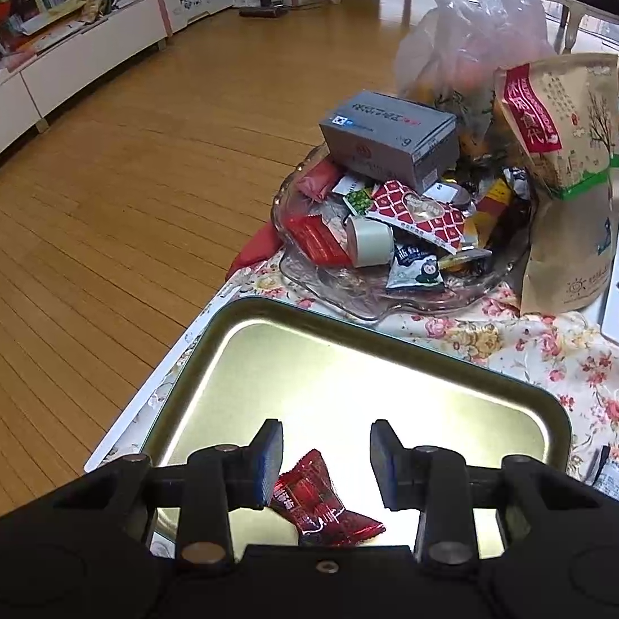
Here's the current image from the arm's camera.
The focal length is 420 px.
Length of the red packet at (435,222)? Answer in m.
0.086

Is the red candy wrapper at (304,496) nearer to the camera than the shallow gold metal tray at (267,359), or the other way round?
red candy wrapper

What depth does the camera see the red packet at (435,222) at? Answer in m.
0.342

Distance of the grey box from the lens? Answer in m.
0.344

